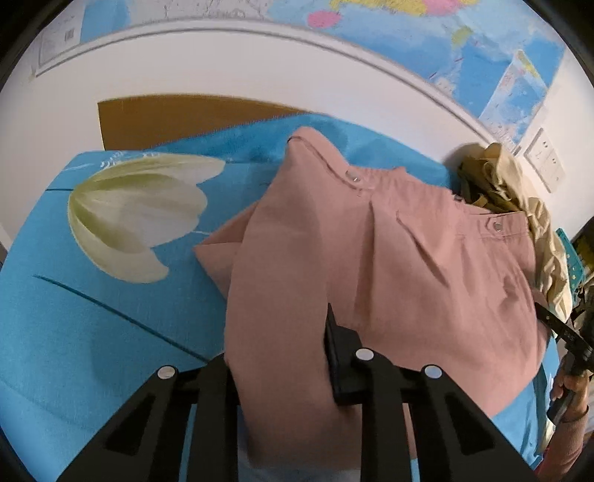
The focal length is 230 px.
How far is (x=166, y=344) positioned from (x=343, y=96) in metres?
0.327

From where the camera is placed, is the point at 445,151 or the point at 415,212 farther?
the point at 445,151

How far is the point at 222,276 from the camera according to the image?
13.7 cm

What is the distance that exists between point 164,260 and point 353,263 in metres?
0.131

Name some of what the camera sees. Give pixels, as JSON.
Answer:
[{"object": "bedsheet", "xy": [93, 334]}]

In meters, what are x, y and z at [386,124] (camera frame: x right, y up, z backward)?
(0.131, 0.187, -0.275)

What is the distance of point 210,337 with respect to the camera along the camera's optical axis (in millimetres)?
123

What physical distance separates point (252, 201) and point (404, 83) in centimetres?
26.2

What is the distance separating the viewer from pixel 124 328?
0.105 meters

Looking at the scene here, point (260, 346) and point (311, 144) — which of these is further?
point (311, 144)

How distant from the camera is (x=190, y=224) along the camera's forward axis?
16.4 centimetres

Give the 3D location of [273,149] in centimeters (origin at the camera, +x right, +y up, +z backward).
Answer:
(-2.9, 13.6, -28.0)

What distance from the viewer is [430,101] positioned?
232mm

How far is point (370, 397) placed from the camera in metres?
0.058

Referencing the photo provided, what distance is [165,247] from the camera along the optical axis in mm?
146

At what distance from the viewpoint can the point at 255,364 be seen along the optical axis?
0.077 meters

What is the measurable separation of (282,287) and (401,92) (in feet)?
1.014

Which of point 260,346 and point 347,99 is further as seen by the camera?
point 347,99
